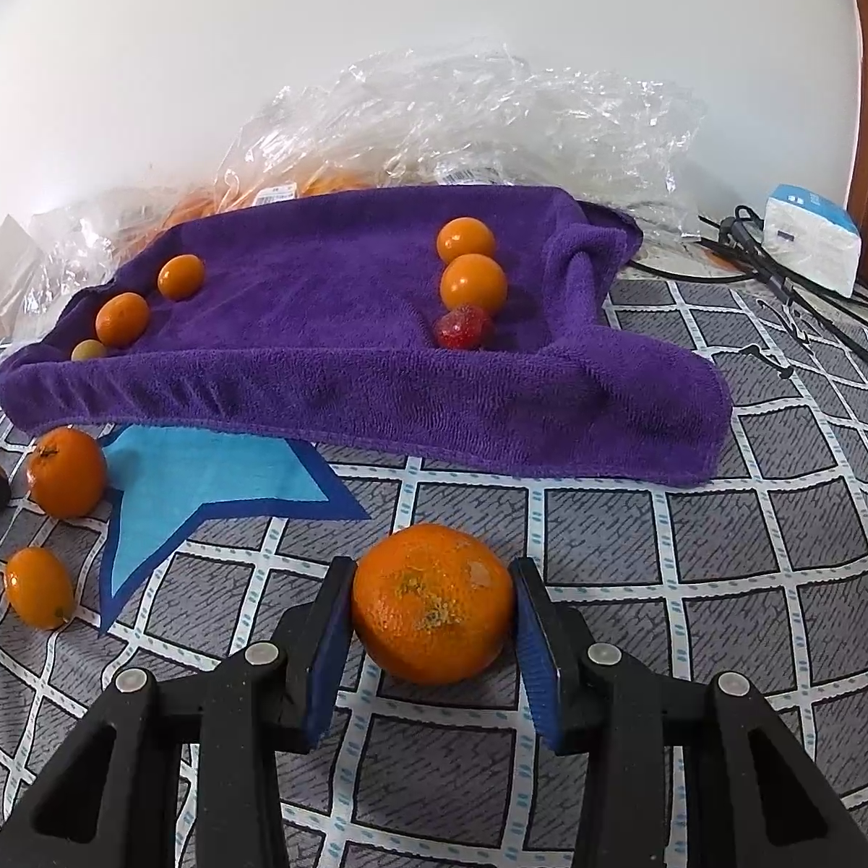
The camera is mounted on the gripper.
d(the mandarin at (432, 604), the purple towel at (315, 384)) (millimetres):
88
farther one between the purple towel and the plastic bags:
plastic bags
width (the mandarin) (millimetres):
38
